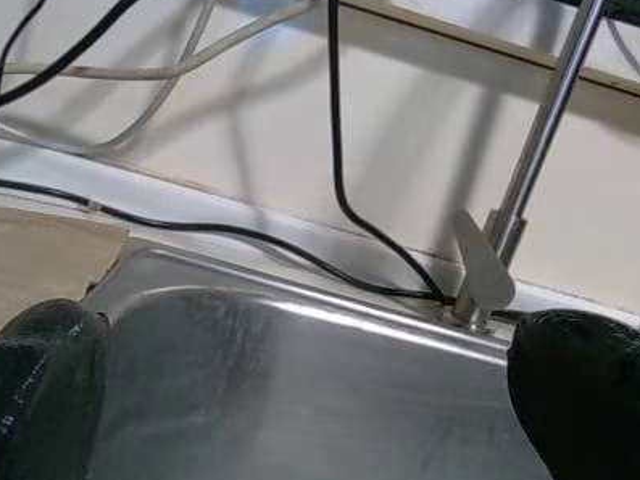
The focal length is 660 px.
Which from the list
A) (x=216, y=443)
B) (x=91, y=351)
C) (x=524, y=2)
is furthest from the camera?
(x=524, y=2)

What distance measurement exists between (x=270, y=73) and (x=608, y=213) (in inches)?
11.41

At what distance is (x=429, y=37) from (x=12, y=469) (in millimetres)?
484

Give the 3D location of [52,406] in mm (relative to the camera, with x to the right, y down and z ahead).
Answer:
(-30, 19, 71)

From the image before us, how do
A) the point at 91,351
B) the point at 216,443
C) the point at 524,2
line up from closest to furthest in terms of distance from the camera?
1. the point at 91,351
2. the point at 216,443
3. the point at 524,2

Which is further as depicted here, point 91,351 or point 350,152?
point 350,152

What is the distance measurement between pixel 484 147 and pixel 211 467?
315 millimetres

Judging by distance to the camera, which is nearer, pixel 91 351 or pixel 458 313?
pixel 91 351

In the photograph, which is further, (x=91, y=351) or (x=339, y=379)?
(x=339, y=379)

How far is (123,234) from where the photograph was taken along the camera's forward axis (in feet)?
1.242

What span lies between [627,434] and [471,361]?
0.385m

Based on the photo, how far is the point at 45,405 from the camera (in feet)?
0.227

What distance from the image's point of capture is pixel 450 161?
522 millimetres

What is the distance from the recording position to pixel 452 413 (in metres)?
0.450

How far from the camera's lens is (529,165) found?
46.1 centimetres

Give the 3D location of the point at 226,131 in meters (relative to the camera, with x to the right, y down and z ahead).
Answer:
(-0.072, -0.083, 0.504)

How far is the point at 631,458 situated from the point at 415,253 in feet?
1.516

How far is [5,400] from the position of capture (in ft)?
0.212

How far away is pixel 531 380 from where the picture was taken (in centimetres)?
9.4

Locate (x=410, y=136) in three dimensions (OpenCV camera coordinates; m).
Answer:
(0.069, -0.079, 0.516)

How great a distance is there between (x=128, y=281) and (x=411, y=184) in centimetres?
25.6

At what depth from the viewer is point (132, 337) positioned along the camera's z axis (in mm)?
339

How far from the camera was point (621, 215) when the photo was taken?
0.541 meters
